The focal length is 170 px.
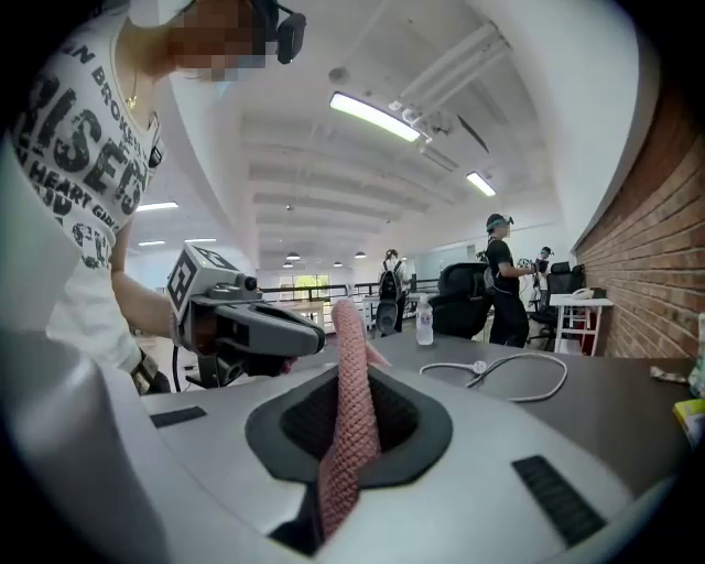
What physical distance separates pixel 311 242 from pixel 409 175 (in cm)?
355.3

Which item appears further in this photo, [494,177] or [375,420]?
[494,177]

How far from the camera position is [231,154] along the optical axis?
185.0 cm

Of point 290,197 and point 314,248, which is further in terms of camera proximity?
point 314,248

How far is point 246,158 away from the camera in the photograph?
2.433 metres

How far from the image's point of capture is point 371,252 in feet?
18.366

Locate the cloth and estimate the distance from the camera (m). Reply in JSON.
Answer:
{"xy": [350, 397], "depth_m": 0.073}

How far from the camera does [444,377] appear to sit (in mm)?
390

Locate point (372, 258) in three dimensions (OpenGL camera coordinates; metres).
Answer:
(0.598, 0.734, -5.576)

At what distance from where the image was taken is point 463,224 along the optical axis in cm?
445.1

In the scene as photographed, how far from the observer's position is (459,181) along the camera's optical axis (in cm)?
358.0

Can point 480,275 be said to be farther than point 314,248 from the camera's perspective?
No

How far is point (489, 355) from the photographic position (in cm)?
45.5

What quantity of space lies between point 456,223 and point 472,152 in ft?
9.760

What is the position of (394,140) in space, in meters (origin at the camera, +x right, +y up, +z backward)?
(0.698, 2.460, -2.375)

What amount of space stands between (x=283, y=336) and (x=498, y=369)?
0.575m

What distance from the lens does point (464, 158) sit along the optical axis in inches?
82.51

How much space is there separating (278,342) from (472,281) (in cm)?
92.5
